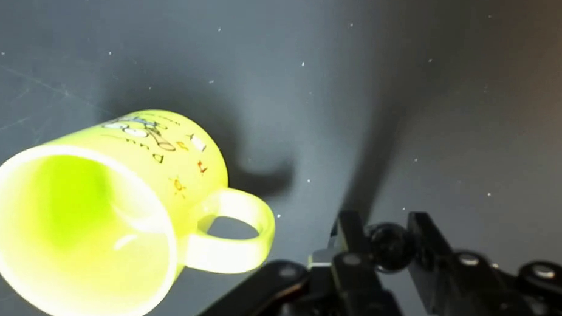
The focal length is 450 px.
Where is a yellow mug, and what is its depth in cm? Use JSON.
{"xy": [102, 202], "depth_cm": 27.5}
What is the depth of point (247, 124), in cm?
26.4
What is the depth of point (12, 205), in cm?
19.7
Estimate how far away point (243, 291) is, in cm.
11.1
